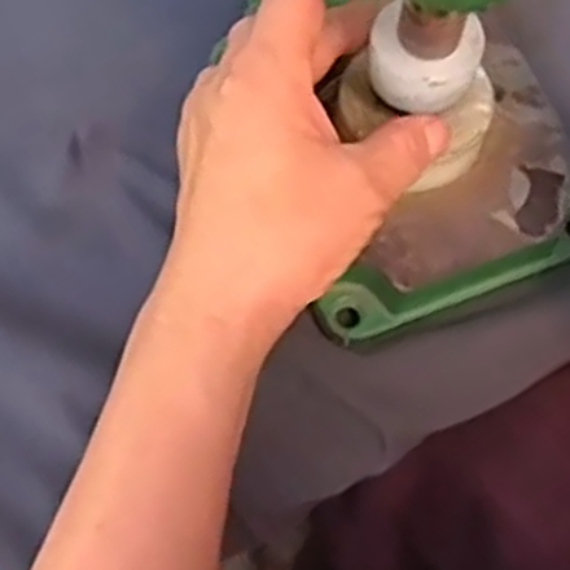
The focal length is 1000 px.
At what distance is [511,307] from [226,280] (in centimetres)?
13.4

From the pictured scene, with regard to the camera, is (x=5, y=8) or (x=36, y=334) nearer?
(x=36, y=334)

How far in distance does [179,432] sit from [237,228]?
0.065 metres

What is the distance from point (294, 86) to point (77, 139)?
0.453ft

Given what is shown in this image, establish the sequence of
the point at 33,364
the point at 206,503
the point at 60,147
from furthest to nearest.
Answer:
the point at 60,147
the point at 33,364
the point at 206,503

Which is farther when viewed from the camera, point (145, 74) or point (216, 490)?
point (145, 74)

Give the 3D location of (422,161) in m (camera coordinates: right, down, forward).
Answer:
(0.047, -0.042, 0.344)

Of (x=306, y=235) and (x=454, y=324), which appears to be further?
(x=454, y=324)

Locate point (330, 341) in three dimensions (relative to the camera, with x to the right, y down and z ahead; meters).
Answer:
(0.017, 0.021, 0.387)

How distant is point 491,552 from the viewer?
0.446 metres

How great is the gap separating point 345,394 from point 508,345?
66mm

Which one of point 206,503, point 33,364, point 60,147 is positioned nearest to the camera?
point 206,503

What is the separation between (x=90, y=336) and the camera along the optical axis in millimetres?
388

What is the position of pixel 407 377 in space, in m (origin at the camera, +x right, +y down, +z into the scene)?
(0.046, 0.035, 0.382)

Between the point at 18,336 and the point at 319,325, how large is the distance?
117mm

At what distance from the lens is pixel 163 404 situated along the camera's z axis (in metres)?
0.297

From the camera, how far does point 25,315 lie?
1.283 feet

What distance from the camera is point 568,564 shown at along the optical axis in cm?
42.7

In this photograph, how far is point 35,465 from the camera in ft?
1.219

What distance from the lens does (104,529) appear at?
0.294m

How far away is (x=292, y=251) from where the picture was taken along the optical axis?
31.5 cm

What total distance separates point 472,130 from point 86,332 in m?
0.165

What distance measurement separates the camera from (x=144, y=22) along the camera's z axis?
44.5cm
